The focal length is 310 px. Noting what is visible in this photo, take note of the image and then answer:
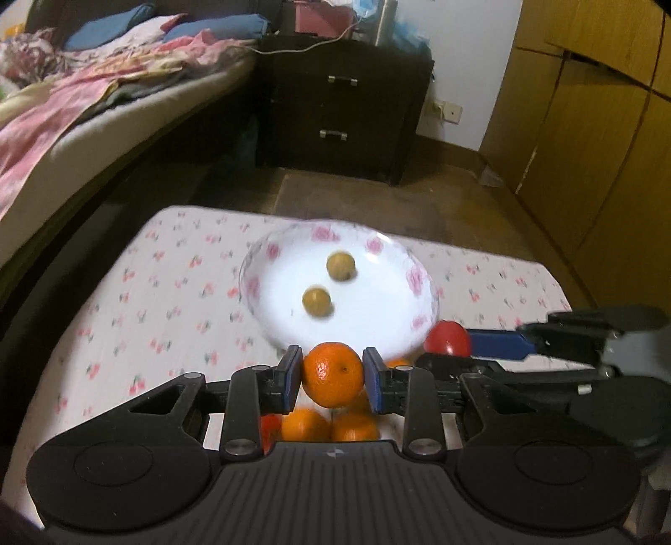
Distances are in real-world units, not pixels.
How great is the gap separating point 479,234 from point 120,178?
1024 mm

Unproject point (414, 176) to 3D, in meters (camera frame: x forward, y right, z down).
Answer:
(1.226, 0.329, -0.444)

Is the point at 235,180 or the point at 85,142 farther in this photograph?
the point at 235,180

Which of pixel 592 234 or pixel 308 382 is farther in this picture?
pixel 592 234

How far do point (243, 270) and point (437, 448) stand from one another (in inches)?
9.55

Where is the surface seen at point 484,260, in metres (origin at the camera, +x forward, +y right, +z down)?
(0.390, 0.202, -0.030)

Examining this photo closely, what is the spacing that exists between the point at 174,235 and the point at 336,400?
304 mm

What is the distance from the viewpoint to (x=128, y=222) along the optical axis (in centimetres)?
34.3

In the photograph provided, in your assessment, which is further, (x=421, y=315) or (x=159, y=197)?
(x=159, y=197)

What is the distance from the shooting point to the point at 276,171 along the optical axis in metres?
1.047

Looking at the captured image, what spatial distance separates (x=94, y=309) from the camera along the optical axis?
23.9 cm

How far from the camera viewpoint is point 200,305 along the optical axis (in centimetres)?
27.5

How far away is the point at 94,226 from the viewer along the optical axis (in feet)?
0.893

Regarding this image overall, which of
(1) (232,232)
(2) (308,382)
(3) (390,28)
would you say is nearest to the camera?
(2) (308,382)

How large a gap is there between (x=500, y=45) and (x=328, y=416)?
5.162 ft

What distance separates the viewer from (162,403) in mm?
78

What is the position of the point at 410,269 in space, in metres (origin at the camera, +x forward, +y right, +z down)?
(0.324, 0.079, -0.014)

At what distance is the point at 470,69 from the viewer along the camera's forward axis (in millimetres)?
1072

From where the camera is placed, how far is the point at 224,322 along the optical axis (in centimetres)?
26.9

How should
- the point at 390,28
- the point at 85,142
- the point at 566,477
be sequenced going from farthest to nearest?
the point at 390,28
the point at 85,142
the point at 566,477

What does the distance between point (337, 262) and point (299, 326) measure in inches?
3.09

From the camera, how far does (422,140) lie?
4.379ft

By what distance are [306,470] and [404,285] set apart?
0.920 ft
